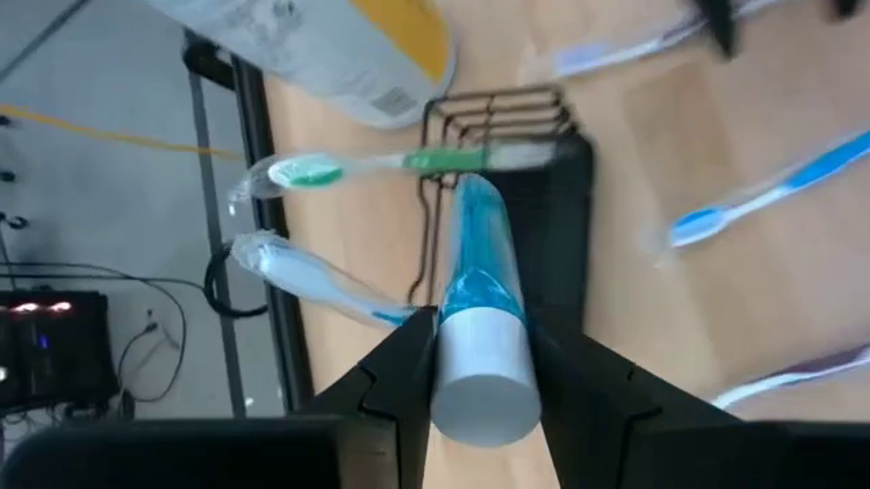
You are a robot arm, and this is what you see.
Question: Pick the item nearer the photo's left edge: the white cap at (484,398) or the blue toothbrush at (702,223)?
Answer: The white cap

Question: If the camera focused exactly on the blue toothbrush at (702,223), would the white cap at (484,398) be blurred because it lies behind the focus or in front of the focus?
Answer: In front of the focus

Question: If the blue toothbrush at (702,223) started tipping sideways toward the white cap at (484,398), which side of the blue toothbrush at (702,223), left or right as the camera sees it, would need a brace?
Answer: Left

